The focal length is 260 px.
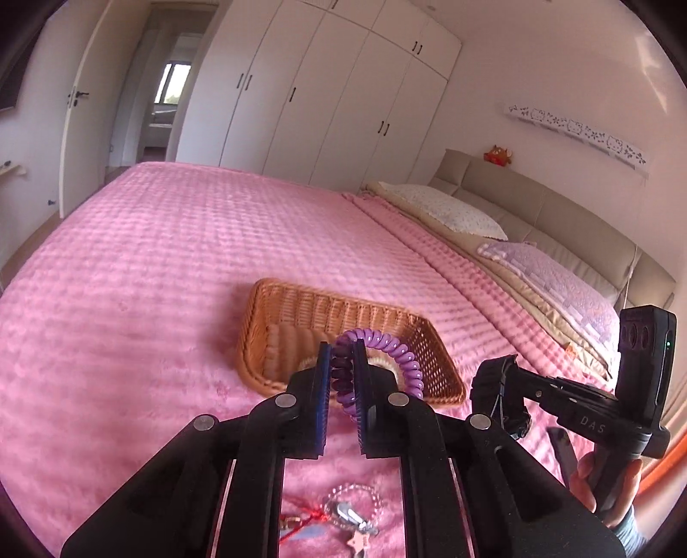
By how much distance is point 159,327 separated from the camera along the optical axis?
0.279 metres

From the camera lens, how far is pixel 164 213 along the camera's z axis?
20.70 inches

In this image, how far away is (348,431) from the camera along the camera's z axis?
268mm

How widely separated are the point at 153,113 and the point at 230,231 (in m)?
4.133

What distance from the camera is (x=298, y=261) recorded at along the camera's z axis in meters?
0.570

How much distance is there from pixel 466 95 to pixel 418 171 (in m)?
0.929

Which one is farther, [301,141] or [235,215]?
[301,141]

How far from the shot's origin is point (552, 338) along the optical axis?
0.661 metres

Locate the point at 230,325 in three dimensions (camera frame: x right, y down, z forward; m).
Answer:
(-0.156, 0.057, 0.339)

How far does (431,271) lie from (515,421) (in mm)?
754

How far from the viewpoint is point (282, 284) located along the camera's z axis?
368mm

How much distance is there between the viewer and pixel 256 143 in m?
1.703

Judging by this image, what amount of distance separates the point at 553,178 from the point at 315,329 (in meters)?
1.781

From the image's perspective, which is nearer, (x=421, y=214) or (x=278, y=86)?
(x=421, y=214)

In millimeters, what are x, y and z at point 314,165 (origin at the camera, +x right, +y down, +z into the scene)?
(-240, -964, 2001)

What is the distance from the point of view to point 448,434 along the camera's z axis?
0.065 meters

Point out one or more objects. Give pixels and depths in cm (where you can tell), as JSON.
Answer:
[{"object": "purple spiral band", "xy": [378, 365]}, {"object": "wicker basket", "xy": [434, 344], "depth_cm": 38.9}]

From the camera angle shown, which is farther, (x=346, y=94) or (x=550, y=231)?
(x=346, y=94)
